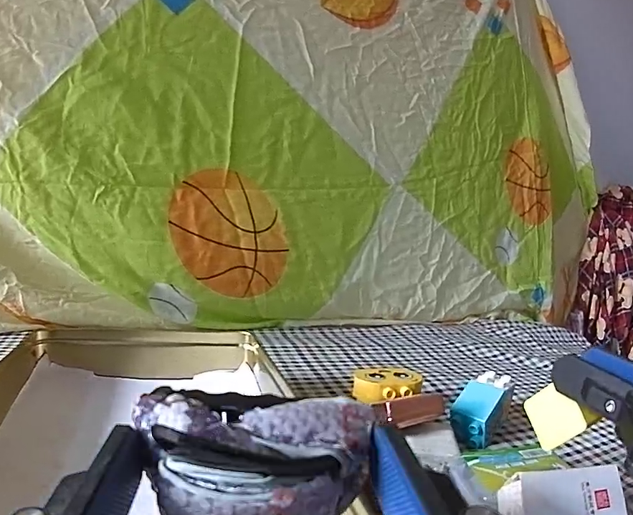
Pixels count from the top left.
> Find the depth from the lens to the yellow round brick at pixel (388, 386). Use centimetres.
34.2 cm
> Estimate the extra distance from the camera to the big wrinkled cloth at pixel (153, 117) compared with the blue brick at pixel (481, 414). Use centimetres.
18.7 cm
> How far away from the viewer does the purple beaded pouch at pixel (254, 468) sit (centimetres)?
9.3 cm
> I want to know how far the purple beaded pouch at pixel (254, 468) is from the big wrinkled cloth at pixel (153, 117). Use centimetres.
47.7 cm
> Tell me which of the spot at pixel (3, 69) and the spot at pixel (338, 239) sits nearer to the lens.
the spot at pixel (3, 69)
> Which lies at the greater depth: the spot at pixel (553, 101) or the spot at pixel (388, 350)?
the spot at pixel (553, 101)
